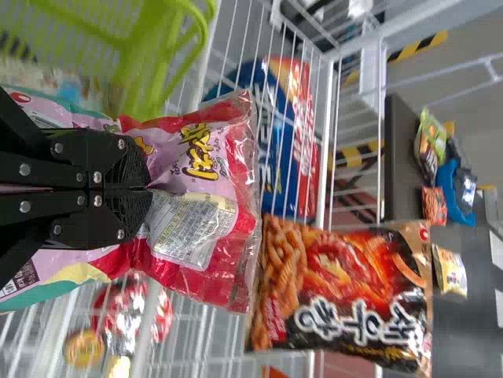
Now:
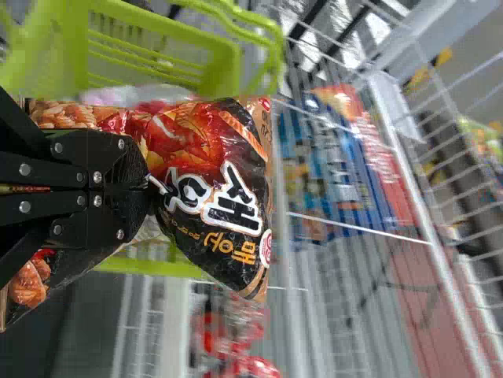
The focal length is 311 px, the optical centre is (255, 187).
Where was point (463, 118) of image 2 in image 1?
[425, 110]
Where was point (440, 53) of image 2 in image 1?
[438, 34]
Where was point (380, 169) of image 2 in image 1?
[302, 160]
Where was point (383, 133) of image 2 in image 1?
[318, 125]
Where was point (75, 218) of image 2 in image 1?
on the gripper
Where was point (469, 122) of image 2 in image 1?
[428, 116]
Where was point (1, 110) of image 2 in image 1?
on the gripper
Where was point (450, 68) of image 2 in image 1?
[438, 54]
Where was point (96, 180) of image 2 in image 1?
on the gripper
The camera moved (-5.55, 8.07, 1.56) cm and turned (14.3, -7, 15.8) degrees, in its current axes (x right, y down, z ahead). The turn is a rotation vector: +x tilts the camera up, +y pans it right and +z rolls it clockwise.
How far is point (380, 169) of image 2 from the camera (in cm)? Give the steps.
Match in image 1: (302, 160)
Lens distortion: small
Without the rotation = (302, 160) rotated by (-14.3, 7, -15.8) degrees = (343, 220)
Parallax in y = 220 - 169 = 51 px
Pixels from centre = 220 - 187 = 33 px
Depth = (focal length * move down - pixels from centre * move ahead) / parallax = (311 * 8.07 - 33 * 1.56) / 51 = (2509.77 - 51.48) / 51 = 2458.29 / 51 = 48.2 cm
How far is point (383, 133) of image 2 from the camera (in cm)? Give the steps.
Match in image 1: (318, 125)
Lens distortion: small
Without the rotation = (318, 125) rotated by (-14.3, 7, -15.8) degrees = (347, 182)
Parallax in y = 182 - 133 = 49 px
Pixels from centre = 182 - 187 = -5 px
Depth = (focal length * move down - pixels from centre * move ahead) / parallax = (311 * 8.07 - (-5) * 1.56) / 49 = (2509.77 - (-7.8)) / 49 = 2517.57 / 49 = 51.4 cm
